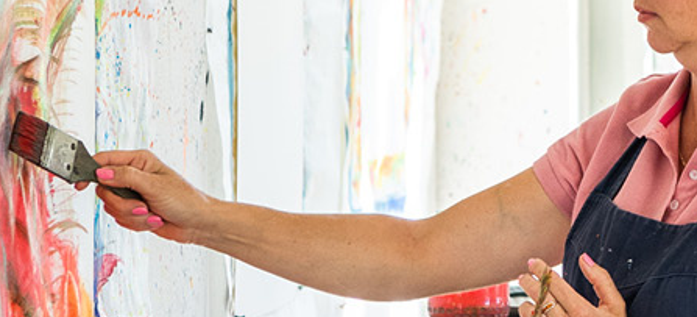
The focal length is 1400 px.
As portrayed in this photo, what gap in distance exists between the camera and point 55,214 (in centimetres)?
144

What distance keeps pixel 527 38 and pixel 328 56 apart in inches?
38.7

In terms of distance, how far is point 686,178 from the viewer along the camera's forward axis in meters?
1.53

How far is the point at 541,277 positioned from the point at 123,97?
52cm

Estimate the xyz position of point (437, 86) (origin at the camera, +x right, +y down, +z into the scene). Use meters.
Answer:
(0.21, -0.17, 3.29)

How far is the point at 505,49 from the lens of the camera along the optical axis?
324 cm

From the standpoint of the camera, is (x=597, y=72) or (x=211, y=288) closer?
(x=211, y=288)

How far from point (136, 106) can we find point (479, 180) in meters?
1.70

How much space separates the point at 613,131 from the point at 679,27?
20cm

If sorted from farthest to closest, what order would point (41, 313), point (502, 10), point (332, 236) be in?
point (502, 10), point (332, 236), point (41, 313)

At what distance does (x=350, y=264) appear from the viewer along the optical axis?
170 centimetres

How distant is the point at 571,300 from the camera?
1.43 m

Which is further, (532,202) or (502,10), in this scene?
(502,10)

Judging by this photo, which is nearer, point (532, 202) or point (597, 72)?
point (532, 202)

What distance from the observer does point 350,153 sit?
2.53 m

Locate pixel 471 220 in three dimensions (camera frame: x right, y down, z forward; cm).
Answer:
(15, 8, 173)

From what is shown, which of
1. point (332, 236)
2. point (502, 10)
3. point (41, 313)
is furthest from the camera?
point (502, 10)

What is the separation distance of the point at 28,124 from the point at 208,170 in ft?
2.02

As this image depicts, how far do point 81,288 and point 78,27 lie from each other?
271 mm

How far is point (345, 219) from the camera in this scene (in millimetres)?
1731

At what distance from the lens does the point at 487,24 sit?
128 inches

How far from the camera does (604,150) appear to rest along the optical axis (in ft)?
5.46

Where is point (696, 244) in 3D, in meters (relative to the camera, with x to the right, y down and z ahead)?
(0.37, 0.09, 1.46)
